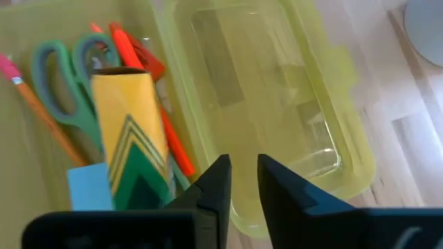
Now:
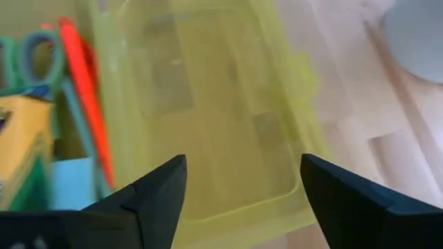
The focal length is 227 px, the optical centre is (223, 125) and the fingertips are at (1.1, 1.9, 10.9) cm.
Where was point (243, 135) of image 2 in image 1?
[289, 122]
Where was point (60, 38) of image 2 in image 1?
[113, 42]
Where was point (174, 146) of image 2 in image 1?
[233, 135]
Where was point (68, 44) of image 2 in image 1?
[122, 47]
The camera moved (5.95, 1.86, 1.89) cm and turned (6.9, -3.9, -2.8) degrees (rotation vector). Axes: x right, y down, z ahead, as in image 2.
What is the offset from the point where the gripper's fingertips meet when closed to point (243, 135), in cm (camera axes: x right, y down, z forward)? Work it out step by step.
Match in image 1: (289, 122)
Lens distortion: small
Corrected for the turn = (289, 122) rotated by (-6.9, 3.9, 2.8) degrees = (306, 153)
Shift in x = 306 - 243 = 63 px
Pixels from centre = 306 - 223 = 83 px
Depth = (focal length * move right - pixels from centre * move ahead) / shift = (227 * 5.95 - 83 * 1.89) / 63 = (1350.65 - 156.87) / 63 = 1193.78 / 63 = 18.9 cm
Right of the camera = (x - centre x) * depth / focal length = (243 - 223) * 18.9 / 227 = 1.7 cm
Down from the camera = (y - centre y) * depth / focal length = (135 - 125) * 18.9 / 227 = 0.8 cm
From the fingertips = (right, down, depth) - fingertips = (1.7, 0.8, 18.9) - (1.1, 1.9, 10.9) = (0.6, -1.1, 8.0) cm
Between the fingers? no
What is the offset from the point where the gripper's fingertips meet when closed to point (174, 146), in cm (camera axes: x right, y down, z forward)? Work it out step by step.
Match in image 1: (233, 135)
Lens distortion: small
Corrected for the turn = (233, 135) rotated by (-6.9, 3.9, 2.8) degrees = (248, 164)
Shift in x = 248 - 174 = 74 px
Pixels from centre = 248 - 223 = 25 px
Depth = (focal length * move right - pixels from centre * move ahead) / shift = (227 * 5.95 - 25 * 1.89) / 74 = (1350.65 - 47.25) / 74 = 1303.4 / 74 = 17.6 cm
Right of the camera = (x - centre x) * depth / focal length = (174 - 223) * 17.6 / 227 = -3.8 cm
Down from the camera = (y - centre y) * depth / focal length = (146 - 125) * 17.6 / 227 = 1.6 cm
From the fingertips = (right, down, depth) - fingertips = (-3.8, 1.6, 17.6) - (1.1, 1.9, 10.9) = (-4.9, -0.3, 6.7) cm
Between the fingers? no
